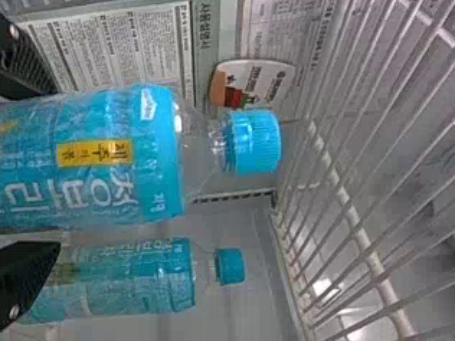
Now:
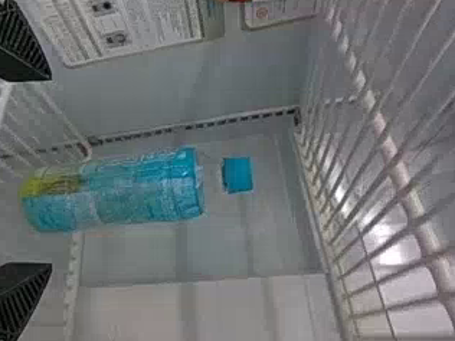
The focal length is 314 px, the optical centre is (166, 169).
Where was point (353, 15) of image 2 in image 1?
[335, 136]
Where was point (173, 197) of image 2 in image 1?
[169, 291]
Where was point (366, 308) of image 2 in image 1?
out of view
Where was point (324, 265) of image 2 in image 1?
out of view
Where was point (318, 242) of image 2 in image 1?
[299, 325]
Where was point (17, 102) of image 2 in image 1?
hidden
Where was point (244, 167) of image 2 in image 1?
[236, 260]
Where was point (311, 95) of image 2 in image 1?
[290, 186]
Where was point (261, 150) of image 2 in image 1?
[240, 228]
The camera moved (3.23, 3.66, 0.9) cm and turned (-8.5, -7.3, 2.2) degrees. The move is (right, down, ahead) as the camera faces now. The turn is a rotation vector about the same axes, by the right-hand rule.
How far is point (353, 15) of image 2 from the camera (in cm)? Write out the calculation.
In image 1: (335, 136)
Lens distortion: small
Corrected for the turn = (335, 136) rotated by (8.5, 7.3, -2.2) degrees = (395, 75)
Shift in y = 75 - 15 = 60 px
Pixels from centre = 75 - 169 = -94 px
Depth = (focal length * move down - pixels from centre * move ahead) / shift = (314 * 3.66 - (-94) * 0.9) / 60 = (1149.24 - (-84.6)) / 60 = 1233.84 / 60 = 20.6 cm
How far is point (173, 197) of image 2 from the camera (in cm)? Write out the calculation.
In image 1: (169, 291)
Lens distortion: small
Corrected for the turn = (169, 291) rotated by (8.5, 7.3, -2.2) degrees = (212, 240)
Shift in y = 240 - 197 = 43 px
Pixels from centre = 240 - 169 = 71 px
Depth = (focal length * move down - pixels from centre * move ahead) / shift = (314 * 3.66 - 71 * 0.9) / 43 = (1149.24 - 63.9) / 43 = 1085.34 / 43 = 25.2 cm
